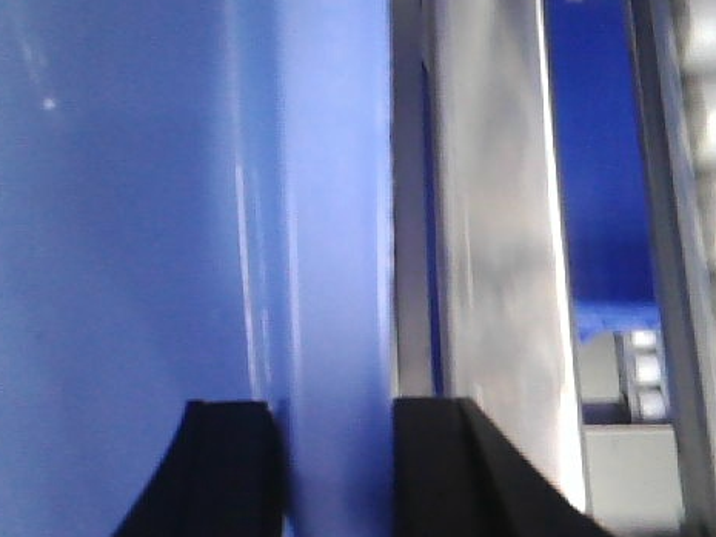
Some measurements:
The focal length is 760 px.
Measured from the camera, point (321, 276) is 11 cm away.
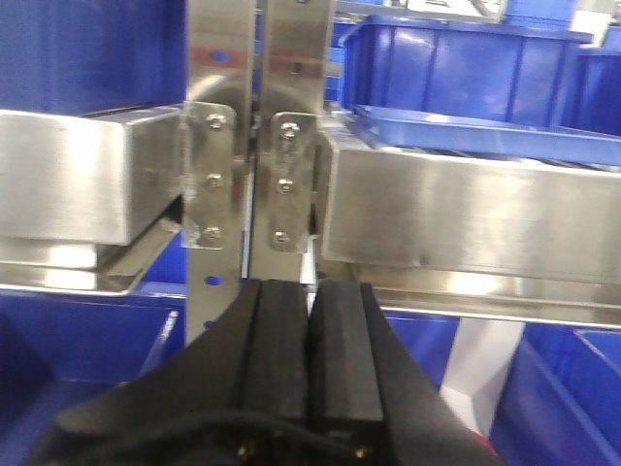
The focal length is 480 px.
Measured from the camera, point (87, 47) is 38 cm away.
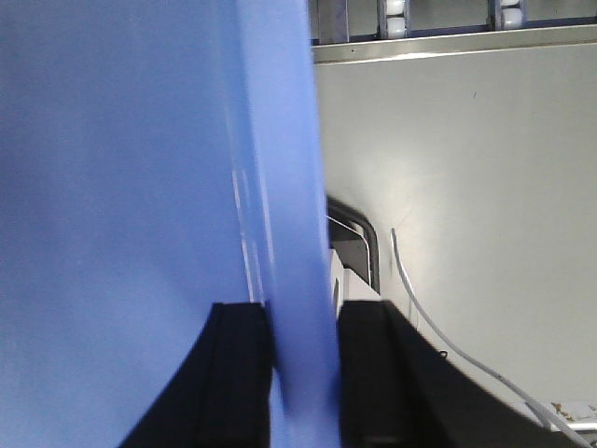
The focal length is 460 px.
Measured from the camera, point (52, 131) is 17 cm away.
